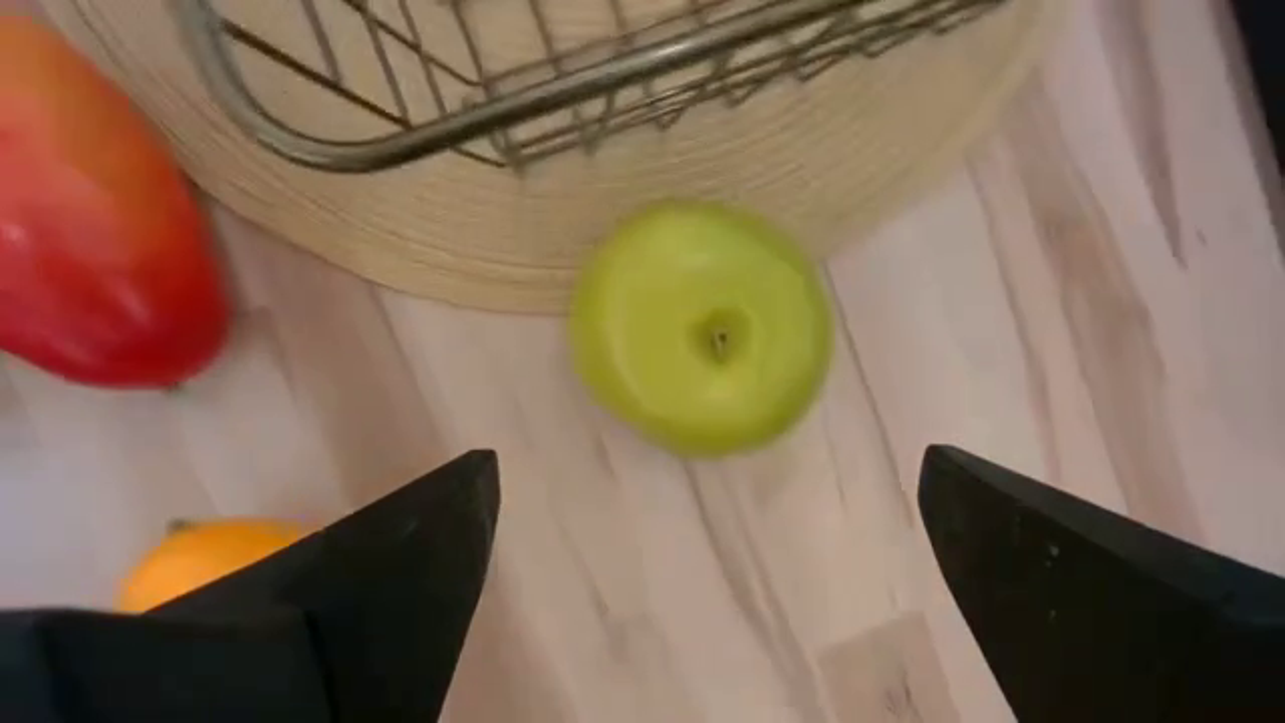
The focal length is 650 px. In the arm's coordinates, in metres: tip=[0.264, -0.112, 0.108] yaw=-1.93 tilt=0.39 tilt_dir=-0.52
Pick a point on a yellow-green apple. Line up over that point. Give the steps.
Yellow-green apple: pixel (697, 304)
Going straight down, the gripper lands at: (668, 438)
Error right in the image ≈ 0.007 m
Error up in the image ≈ 0.036 m
Image right, in the arm's axes = (cos(yaw), sin(yaw)) = (cos(-1.93), sin(-1.93)) = (-0.352, -0.936)
Image up, in the arm's axes = (-sin(yaw), cos(yaw)) = (0.936, -0.352)
Move = error right × image right + error up × image up = 0.007 × (-0.352, -0.936) + 0.036 × (0.936, -0.352) = (0.031, -0.019) m
New position = tip + move = (0.264, -0.112) + (0.031, -0.019) = (0.295, -0.131) m
Distance to move = √(0.031² + (-0.019)²) = 0.036 m
Lined up already (within 0.02 m)? 0.036 ≥ 0.02, so no
